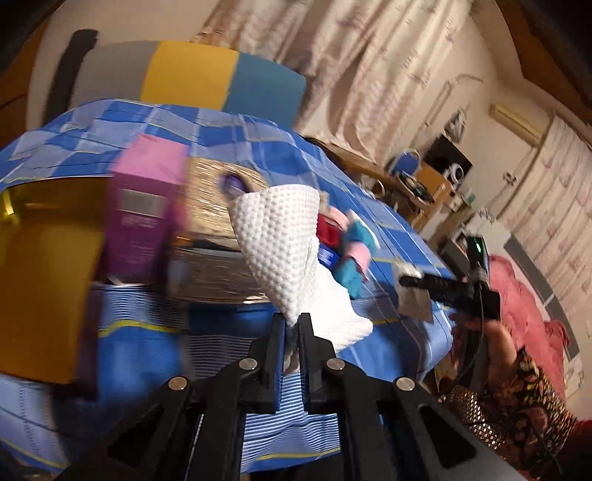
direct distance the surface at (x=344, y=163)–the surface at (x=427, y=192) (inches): 46.7
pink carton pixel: (x=148, y=207)
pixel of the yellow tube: Can't see any yellow tube.
